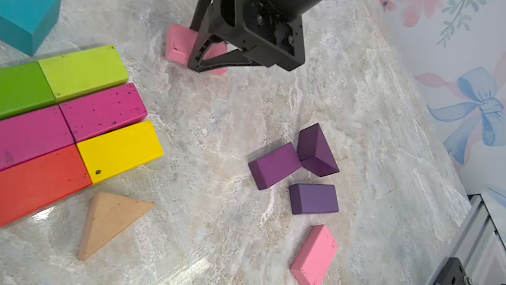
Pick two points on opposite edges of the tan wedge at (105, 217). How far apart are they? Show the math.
Actual size ≈ 2.8 cm
Opposite edges: (91, 199), (118, 234)
Apparent size = √((118 − 91)² + (234 − 199)²) = 44 px
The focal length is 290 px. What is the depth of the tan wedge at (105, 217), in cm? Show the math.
Depth = focal length × actual size / apparent size = 290 × 2.8 / 44 = 18.5 cm
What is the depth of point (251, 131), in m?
0.318
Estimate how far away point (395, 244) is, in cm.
39.9
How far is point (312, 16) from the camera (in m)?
0.441
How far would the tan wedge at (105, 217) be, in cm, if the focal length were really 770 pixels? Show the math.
Depth = focal length × actual size / apparent size = 770 × 2.8 / 44 = 49.0 cm
